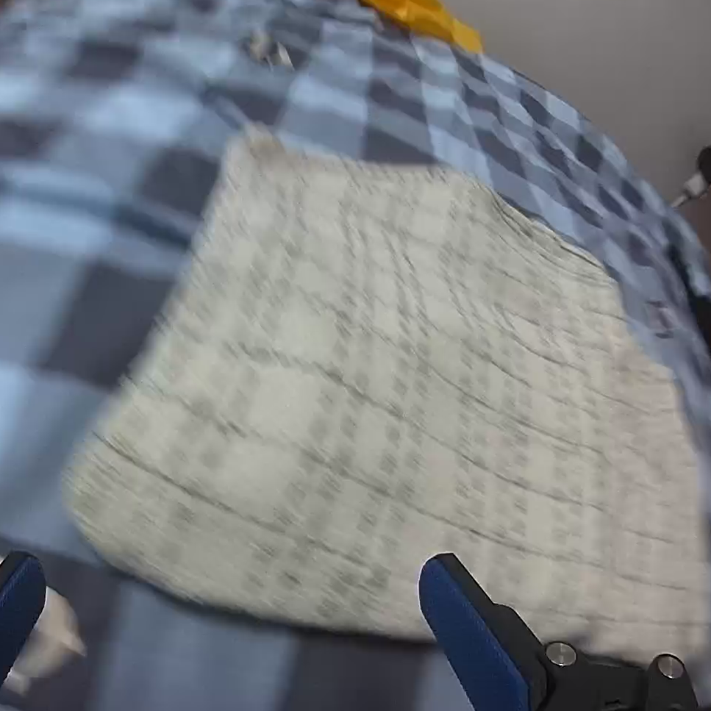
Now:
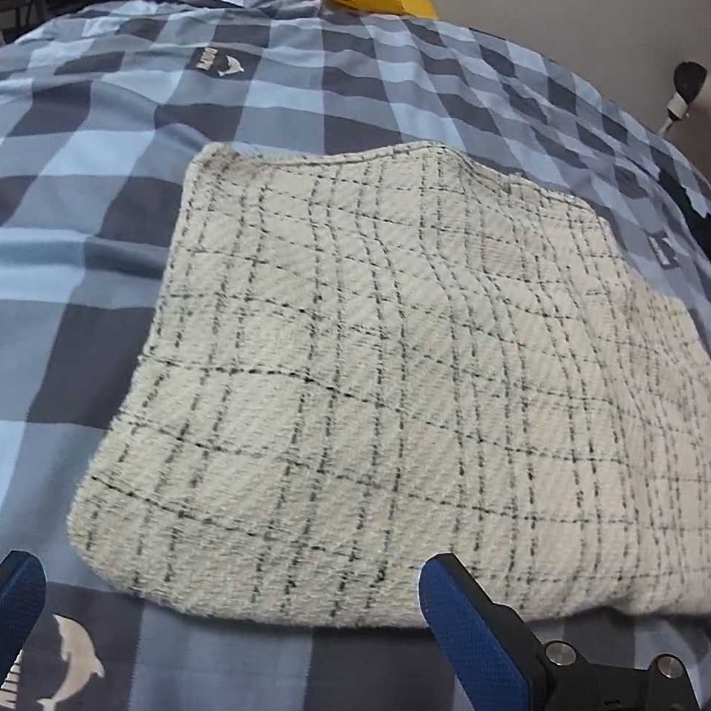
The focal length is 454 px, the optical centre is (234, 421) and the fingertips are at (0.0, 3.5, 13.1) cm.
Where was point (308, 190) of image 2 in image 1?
[344, 193]
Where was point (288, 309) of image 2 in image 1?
[319, 305]
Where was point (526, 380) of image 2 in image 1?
[526, 417]
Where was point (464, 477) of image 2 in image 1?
[463, 499]
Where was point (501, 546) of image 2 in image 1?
[488, 569]
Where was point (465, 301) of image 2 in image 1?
[480, 331]
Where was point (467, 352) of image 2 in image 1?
[477, 380]
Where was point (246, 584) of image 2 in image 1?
[246, 574]
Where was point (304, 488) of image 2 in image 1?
[318, 484]
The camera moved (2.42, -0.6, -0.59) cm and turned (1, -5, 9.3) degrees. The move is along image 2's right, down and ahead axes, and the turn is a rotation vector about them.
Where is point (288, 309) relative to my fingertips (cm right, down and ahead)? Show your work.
Match in image 1: (319, 305)
Lens distortion: small
Without the rotation = (319, 305) rotated by (-1, 5, -9.3) degrees = (340, 296)
Parallax in x = 340 - 288 = 52 px
Pixels from centre = 340 - 234 = 106 px
Depth = (focal length * move right - pixels from centre * move ahead) / parallax = (454 * 2.42 - 106 * (-0.59)) / 52 = (1098.68 - (-62.54)) / 52 = 1161.22 / 52 = 22.3 cm
Right of the camera = (x - centre x) * depth / focal length = (288 - 234) * 22.3 / 454 = 2.7 cm
Down from the camera = (y - centre y) * depth / focal length = (309 - 421) * 22.3 / 454 = -5.5 cm
From the fingertips = (right, down, depth) - fingertips = (2.7, -5.5, 22.3) - (0.0, 3.5, 13.1) = (2.7, -9.0, 9.2) cm
Is that point where the fingertips would close? no
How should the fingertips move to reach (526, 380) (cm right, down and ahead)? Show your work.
Match in image 1: (526, 417)
Lens distortion: large, but it mostly cancels out here
Without the rotation = (526, 417) rotated by (-1, 5, -9.3) degrees = (581, 371)
Parallax in x = 581 - 526 = 55 px
Pixels from centre = 581 - 234 = 347 px
Depth = (focal length * move right - pixels from centre * move ahead) / parallax = (454 * 2.42 - 347 * (-0.59)) / 55 = (1098.68 - (-204.73)) / 55 = 1303.41 / 55 = 23.7 cm
Right of the camera ≈ 18.0 cm
Down from the camera ≈ -2.5 cm
From the fingertips = (right, down, depth) - fingertips = (18.0, -2.5, 23.7) - (0.0, 3.5, 13.1) = (18.0, -6.0, 10.6) cm
Is that point where the fingertips would close? no
